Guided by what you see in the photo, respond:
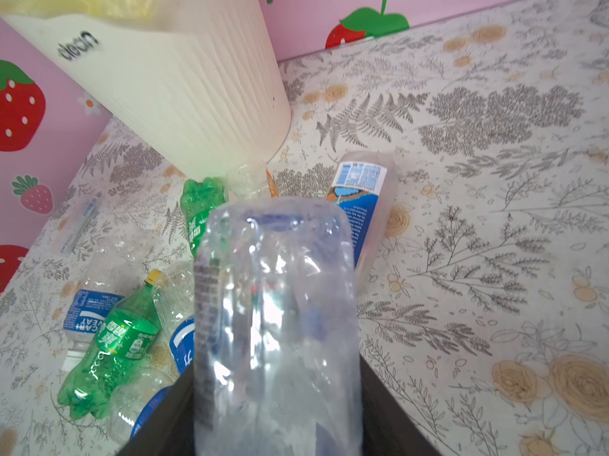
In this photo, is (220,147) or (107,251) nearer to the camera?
(220,147)

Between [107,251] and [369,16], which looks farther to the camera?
[369,16]

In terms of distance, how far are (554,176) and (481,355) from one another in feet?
0.60

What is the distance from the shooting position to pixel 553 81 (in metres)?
0.32

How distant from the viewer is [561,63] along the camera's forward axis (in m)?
0.33

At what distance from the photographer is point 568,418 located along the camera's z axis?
0.20 meters

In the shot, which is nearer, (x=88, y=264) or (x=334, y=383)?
(x=334, y=383)

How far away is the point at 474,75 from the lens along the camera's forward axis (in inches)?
14.11

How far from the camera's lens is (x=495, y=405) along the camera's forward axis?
8.43 inches

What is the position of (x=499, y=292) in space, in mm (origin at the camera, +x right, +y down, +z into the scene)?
(169, 52, 246)

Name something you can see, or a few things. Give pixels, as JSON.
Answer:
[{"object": "clear bottle", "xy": [274, 301]}]

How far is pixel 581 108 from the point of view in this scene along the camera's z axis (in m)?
0.30

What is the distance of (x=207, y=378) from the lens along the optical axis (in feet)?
0.24

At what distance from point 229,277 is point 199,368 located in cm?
2.7

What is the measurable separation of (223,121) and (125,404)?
302 mm

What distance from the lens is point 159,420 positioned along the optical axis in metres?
0.06

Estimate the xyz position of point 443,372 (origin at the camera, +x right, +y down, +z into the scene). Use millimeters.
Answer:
(115, 113, 231)
